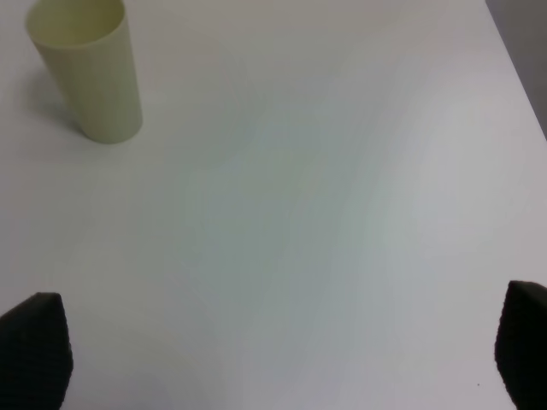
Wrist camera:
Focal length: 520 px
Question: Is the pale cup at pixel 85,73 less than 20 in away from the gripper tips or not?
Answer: Yes.

